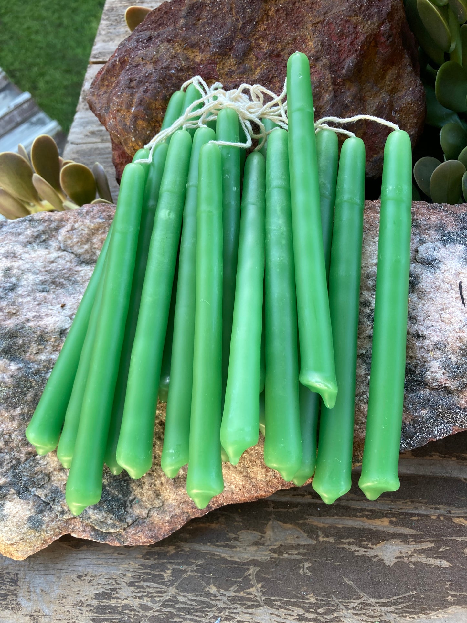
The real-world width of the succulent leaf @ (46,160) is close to 1.4cm.
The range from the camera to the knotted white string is 30.2cm.
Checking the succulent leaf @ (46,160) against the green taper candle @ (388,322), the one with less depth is the green taper candle.
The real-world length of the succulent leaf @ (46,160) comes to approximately 3.2cm.
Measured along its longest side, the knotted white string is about 10.1cm.
